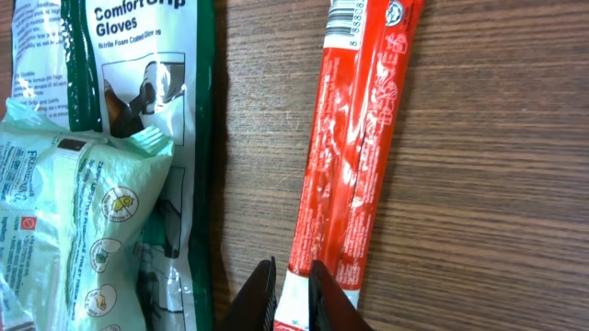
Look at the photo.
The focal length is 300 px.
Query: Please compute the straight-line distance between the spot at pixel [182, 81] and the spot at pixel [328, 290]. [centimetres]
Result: approx. 9.7 centimetres
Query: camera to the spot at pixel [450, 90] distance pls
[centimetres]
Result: approx. 9.9 centimetres
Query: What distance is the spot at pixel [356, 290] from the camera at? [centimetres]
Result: approx. 10.7 centimetres
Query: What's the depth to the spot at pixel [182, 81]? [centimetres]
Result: approx. 12.1 centimetres
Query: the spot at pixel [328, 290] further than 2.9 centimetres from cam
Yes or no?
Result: yes
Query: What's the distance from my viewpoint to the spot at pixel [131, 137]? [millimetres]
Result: approx. 117 millimetres
